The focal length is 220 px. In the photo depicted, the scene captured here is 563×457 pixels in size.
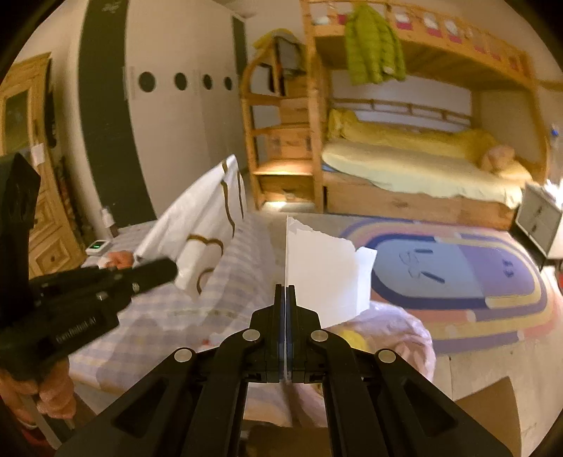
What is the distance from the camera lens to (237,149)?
7.457 feet

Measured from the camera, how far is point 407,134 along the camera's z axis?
6.003ft

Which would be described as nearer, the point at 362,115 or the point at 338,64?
the point at 338,64

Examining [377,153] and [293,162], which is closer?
[377,153]

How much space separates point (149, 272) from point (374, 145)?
1921 mm

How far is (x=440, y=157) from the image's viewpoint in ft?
4.71

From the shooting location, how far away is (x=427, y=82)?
1619 mm

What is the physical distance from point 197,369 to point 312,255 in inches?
5.18

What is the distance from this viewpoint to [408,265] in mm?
886

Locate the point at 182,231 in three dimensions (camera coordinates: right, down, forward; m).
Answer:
(-0.074, -0.006, 0.145)

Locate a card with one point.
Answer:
(323, 270)

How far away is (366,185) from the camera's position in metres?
1.20

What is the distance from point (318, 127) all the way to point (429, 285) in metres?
1.00

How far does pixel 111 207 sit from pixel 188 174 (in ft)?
2.51

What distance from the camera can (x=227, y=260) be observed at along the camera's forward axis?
0.36 m

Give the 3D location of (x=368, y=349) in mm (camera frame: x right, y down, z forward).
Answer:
(207, 271, 456)

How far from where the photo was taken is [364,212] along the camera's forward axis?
129.4 cm

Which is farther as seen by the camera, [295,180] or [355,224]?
[295,180]
